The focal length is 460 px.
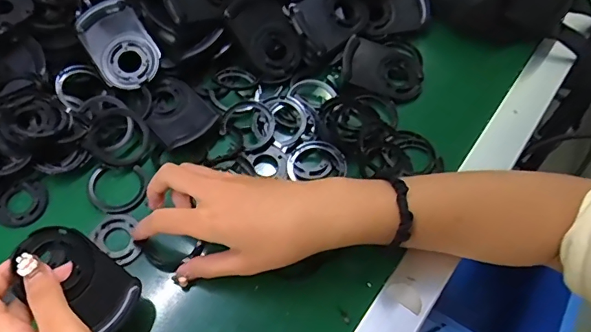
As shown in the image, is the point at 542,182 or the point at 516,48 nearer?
the point at 542,182

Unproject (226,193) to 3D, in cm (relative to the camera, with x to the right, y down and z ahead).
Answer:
(-5.0, 2.0, 32.4)

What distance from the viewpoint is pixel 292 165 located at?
0.414m

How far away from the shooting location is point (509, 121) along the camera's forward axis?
48.8cm

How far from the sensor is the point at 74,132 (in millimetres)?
385

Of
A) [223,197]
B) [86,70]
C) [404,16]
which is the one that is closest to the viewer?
[223,197]

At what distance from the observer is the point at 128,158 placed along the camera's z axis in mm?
394

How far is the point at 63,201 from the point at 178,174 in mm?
128

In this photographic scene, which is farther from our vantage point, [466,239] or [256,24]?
[256,24]

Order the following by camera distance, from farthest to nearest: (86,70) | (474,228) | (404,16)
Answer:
(404,16)
(86,70)
(474,228)

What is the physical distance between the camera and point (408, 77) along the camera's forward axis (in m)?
0.489

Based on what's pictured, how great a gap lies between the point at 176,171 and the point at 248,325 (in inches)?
5.11

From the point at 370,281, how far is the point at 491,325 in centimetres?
91.7

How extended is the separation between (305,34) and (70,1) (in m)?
0.232

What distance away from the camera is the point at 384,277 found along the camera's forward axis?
382 mm

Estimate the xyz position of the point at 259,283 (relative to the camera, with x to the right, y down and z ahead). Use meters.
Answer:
(-0.031, 0.096, 0.366)

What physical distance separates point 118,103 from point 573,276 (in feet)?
1.290

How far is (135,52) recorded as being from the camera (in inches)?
16.76

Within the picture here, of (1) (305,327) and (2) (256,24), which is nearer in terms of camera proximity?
(1) (305,327)

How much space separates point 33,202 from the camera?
370 millimetres

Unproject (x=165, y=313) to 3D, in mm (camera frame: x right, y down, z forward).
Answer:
(-103, 117, 347)

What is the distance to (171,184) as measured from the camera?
33.6 centimetres

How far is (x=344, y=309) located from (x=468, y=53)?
13.14 inches
